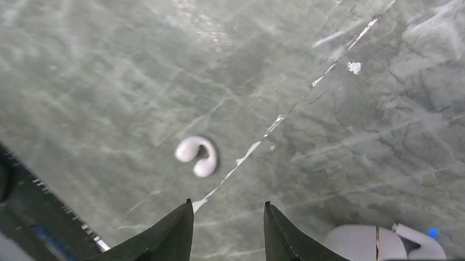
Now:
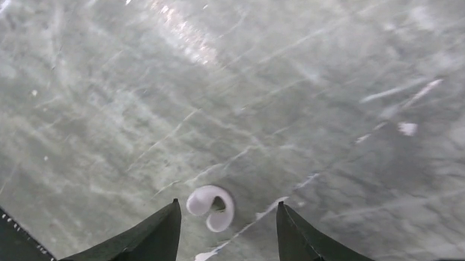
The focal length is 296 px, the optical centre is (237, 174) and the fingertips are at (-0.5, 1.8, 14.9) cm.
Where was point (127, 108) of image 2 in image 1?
[125, 73]
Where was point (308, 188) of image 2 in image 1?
[276, 132]
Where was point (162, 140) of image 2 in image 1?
[154, 99]
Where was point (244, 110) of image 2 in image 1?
[218, 65]
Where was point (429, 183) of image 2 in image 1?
[380, 118]
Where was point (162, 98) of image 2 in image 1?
[151, 61]
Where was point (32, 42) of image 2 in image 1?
[49, 23]
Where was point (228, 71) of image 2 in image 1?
[202, 31]
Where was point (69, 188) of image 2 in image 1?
[84, 150]
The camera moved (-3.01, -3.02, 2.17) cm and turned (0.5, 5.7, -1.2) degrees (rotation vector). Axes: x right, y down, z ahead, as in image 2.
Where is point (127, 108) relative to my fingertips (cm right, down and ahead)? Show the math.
In image 1: (125, 73)
Lens distortion: small
Without the rotation = (125, 73) rotated by (-0.5, -5.7, 1.2) degrees = (93, 69)
Parallax in y = 69 - 108 = -39 px
Pixels from centre = 69 - 174 = -105 px
Depth = (focal length × move down - pixels from centre × move ahead) / parallax = (296 × (-3.02) - (-105) × 2.17) / (-39) = (-893.92 - (-227.85)) / (-39) = -666.07 / (-39) = 17.1 cm
Right of the camera = (x - centre x) × depth / focal length = (127 - 237) × 17.1 / 296 = -6.4 cm
Down from the camera = (y - centre y) × depth / focal length = (108 - 174) × 17.1 / 296 = -3.8 cm
Offset = (right, down, depth) - fingertips = (-6.4, -3.8, 17.1) - (-0.5, 1.8, 14.9) = (-5.9, -5.6, 2.2) cm
Between the fingers? no
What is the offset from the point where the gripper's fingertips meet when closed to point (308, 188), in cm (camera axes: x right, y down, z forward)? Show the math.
In image 1: (276, 132)
Lens distortion: small
Without the rotation = (276, 132) rotated by (-0.5, -5.7, 1.2) degrees = (247, 135)
Parallax in x = 247 - 308 = -61 px
Pixels from centre = 247 - 237 = 10 px
Depth = (focal length × move right - pixels from centre × move ahead) / parallax = (296 × (-3.01) - 10 × 2.17) / (-61) = (-890.96 - 21.7) / (-61) = -912.66 / (-61) = 15.0 cm
Right of the camera = (x - centre x) × depth / focal length = (308 - 237) × 15.0 / 296 = 3.6 cm
Down from the camera = (y - centre y) × depth / focal length = (188 - 174) × 15.0 / 296 = 0.7 cm
Offset = (right, down, depth) - fingertips = (3.6, 0.7, 15.0) - (-0.5, 1.8, 14.9) = (4.1, -1.1, 0.1) cm
Between the fingers? maybe
